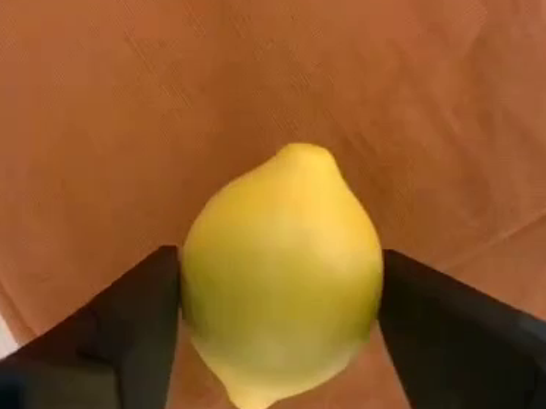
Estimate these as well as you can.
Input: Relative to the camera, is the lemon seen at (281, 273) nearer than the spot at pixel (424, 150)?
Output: yes
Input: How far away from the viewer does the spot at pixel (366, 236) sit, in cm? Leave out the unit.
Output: 9.8
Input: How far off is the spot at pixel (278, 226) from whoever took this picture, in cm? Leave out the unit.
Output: 9.1
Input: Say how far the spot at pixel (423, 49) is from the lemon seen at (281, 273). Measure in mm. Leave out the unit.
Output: 66
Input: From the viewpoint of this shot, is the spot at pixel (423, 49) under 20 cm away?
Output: yes
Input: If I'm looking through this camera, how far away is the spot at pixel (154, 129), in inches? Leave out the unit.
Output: 4.7
